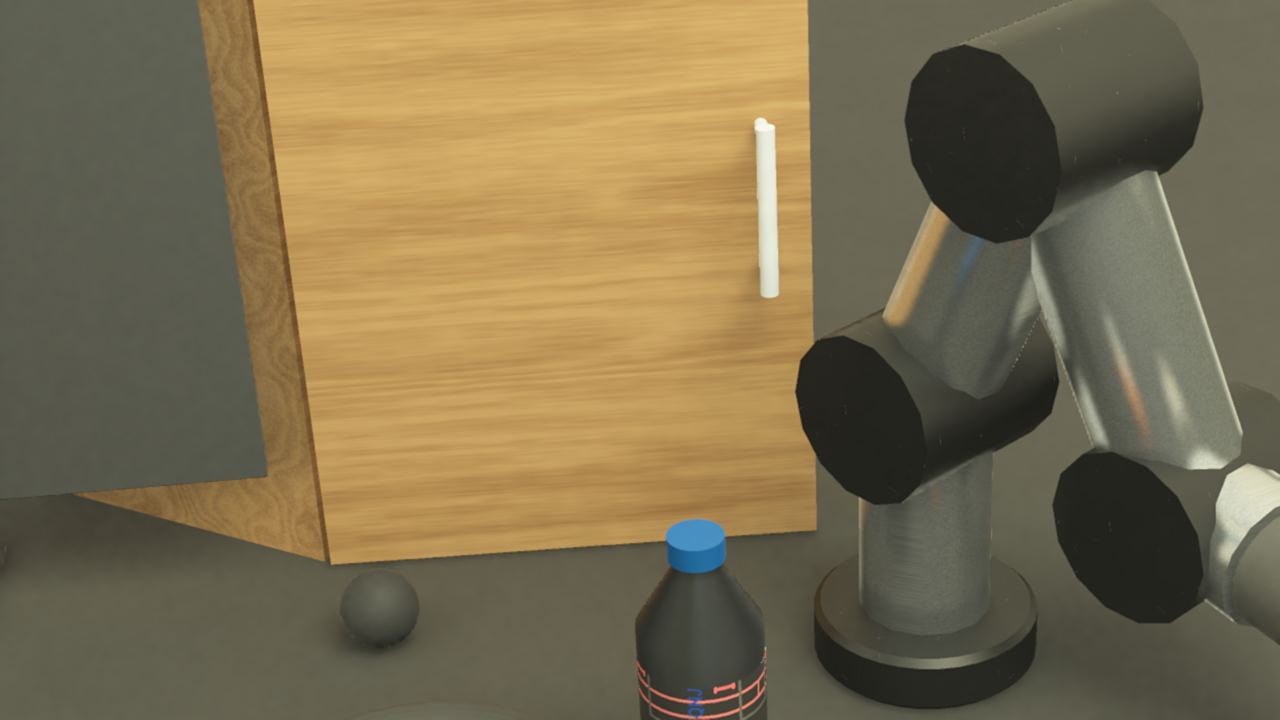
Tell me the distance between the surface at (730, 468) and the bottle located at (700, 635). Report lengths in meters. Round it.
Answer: 0.3 metres.
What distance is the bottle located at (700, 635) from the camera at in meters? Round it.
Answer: 1.1 metres.
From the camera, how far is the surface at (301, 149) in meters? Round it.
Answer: 1.3 metres.
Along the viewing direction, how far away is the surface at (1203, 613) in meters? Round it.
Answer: 1.4 metres.
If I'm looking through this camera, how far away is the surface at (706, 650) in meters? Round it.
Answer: 1.1 metres.
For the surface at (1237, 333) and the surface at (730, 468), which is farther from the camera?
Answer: The surface at (1237, 333).
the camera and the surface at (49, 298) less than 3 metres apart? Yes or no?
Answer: Yes.
